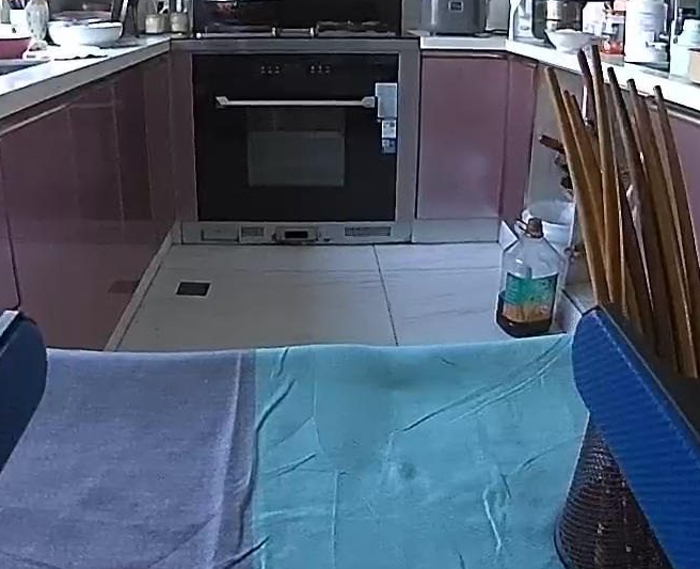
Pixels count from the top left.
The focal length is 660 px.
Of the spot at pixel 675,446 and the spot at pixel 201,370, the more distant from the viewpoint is the spot at pixel 201,370.
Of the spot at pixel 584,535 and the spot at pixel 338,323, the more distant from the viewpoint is the spot at pixel 338,323.
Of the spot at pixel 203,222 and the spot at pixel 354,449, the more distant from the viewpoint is the spot at pixel 203,222.
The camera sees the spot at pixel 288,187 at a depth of 2398 millimetres.
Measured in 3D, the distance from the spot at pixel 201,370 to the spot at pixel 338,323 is 1569 millimetres.
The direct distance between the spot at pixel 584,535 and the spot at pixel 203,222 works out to 2294 millimetres.
